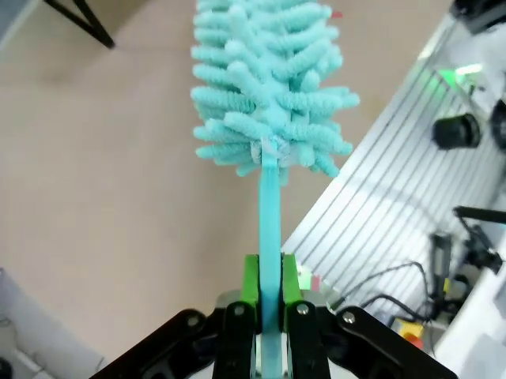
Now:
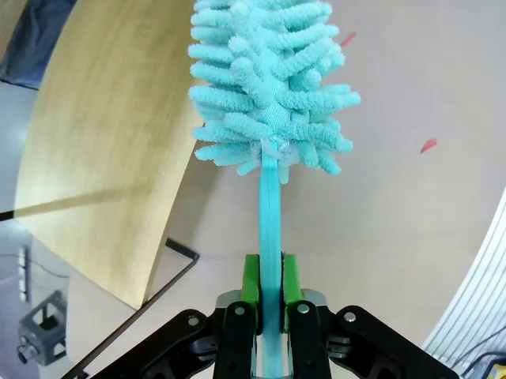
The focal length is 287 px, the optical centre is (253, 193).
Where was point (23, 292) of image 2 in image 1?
out of view
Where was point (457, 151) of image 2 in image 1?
[360, 29]
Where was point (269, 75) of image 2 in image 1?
moved
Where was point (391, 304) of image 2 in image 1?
hidden
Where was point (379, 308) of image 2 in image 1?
hidden
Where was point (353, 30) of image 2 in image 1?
out of view
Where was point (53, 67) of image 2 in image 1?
out of view
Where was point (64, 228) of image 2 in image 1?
out of view
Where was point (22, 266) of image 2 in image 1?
out of view
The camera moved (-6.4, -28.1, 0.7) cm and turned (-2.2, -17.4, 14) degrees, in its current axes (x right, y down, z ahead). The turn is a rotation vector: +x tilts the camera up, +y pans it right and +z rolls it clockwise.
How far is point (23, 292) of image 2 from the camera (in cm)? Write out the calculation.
In image 1: out of view, so can't triangulate
Depth by eye ≈ 164.8 cm
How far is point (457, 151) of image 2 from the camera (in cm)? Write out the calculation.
In image 1: (360, 29)
Lens distortion: too large to triangulate
Depth by eye ≈ 32.3 cm
